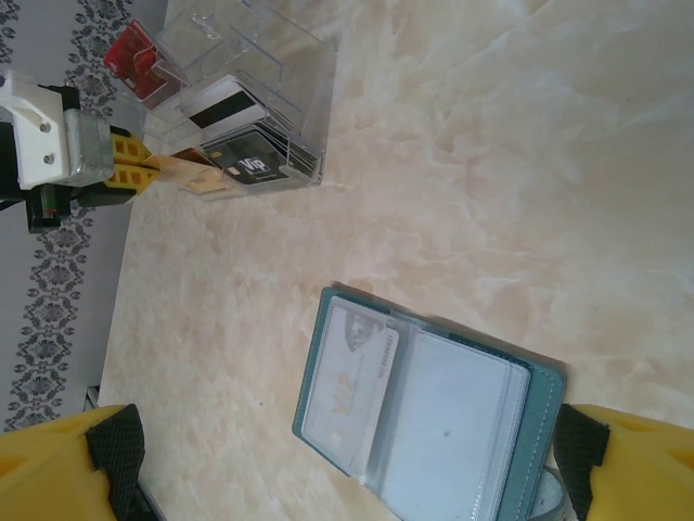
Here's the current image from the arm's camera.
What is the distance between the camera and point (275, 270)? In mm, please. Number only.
343
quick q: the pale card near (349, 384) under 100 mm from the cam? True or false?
false
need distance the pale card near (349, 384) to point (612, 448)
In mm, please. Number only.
189
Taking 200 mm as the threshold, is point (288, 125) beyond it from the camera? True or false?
true
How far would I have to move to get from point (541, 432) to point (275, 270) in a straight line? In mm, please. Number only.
226
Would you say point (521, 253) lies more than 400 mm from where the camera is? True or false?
false
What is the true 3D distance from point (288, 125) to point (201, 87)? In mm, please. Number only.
91
